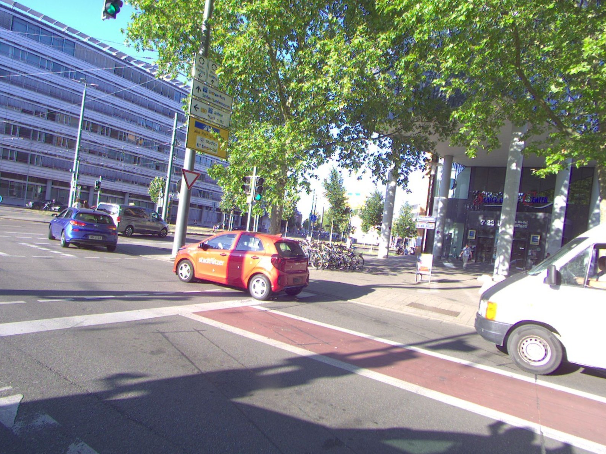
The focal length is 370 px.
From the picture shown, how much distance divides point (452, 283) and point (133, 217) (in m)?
18.3

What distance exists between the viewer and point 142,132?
215ft

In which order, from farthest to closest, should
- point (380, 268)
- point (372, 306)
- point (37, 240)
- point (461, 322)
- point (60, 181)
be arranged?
1. point (60, 181)
2. point (380, 268)
3. point (37, 240)
4. point (372, 306)
5. point (461, 322)

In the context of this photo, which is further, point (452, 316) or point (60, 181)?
point (60, 181)

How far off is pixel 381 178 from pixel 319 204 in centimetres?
3471

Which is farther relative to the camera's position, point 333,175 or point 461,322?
point 333,175

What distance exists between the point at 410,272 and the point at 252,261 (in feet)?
49.4

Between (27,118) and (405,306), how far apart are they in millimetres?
60501

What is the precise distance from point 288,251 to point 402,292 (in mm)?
4872

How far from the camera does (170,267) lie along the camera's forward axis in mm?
12227

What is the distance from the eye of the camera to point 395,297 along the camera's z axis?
10.7 m

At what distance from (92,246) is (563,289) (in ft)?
46.3

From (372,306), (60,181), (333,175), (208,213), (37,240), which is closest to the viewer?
(372,306)

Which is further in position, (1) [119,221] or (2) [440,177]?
(2) [440,177]

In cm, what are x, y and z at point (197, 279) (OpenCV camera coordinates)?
(-271, 131, 956)

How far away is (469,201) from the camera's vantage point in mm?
38373

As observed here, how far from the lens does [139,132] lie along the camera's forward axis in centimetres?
6479

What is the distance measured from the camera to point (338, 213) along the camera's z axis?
3797 cm

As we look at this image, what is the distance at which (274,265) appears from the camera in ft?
27.2

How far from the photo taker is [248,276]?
8587mm

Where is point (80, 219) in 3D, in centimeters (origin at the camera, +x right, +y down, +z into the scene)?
(-794, -26, 1331)

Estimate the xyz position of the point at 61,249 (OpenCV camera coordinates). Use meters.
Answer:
(-8.38, 0.77, 12.90)

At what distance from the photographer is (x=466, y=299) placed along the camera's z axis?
12379 millimetres
